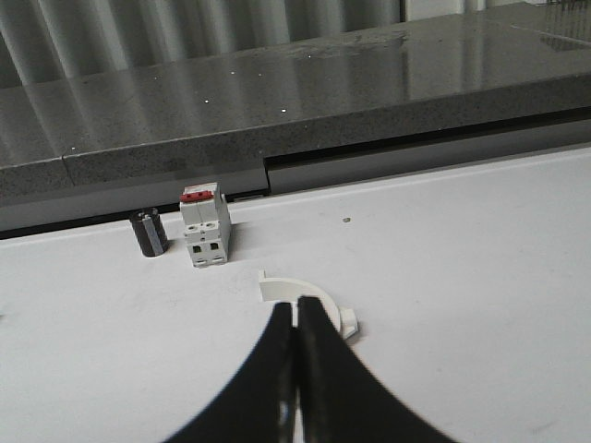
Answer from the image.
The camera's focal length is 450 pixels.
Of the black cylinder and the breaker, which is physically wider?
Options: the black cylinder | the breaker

the breaker

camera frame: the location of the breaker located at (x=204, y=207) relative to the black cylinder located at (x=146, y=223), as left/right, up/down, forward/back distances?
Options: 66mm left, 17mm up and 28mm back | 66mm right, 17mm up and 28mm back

66mm right, 17mm up and 28mm back

